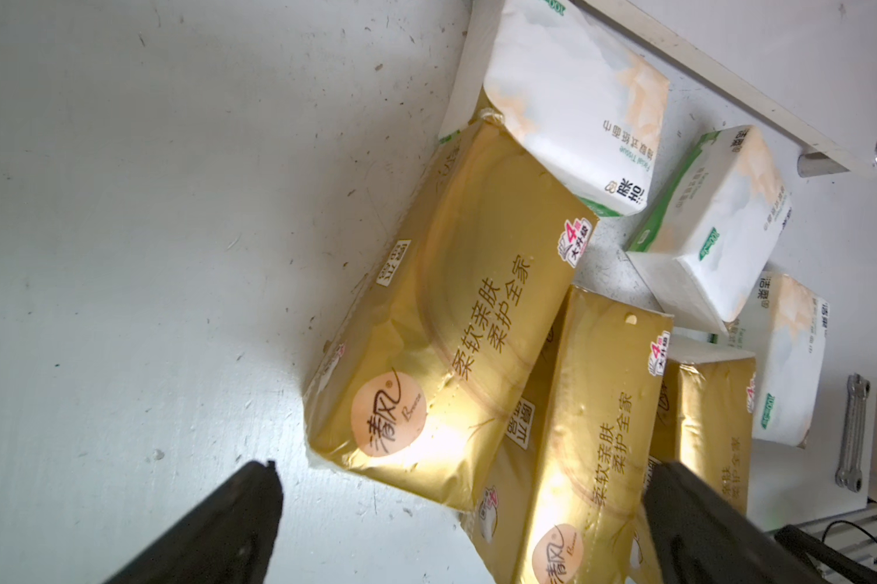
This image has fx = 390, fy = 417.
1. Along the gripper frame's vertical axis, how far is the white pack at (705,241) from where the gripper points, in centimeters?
The TCP, moving up or down in the tool frame to center on the white pack at (705,241), needs to go 2.6 centimeters down.
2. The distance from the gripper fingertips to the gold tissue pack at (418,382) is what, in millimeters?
That's about 68 millimeters.
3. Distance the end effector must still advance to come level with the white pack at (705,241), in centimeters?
Around 19.3 centimeters forward.
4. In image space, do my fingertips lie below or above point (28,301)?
In the image, the fingertips are below point (28,301).
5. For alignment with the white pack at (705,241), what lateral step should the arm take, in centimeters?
Looks like 17.2 centimeters to the right.
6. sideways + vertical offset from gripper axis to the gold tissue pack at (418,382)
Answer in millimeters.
Shift 19 millimeters to the left and 26 millimeters down.
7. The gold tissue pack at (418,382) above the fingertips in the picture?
Yes.
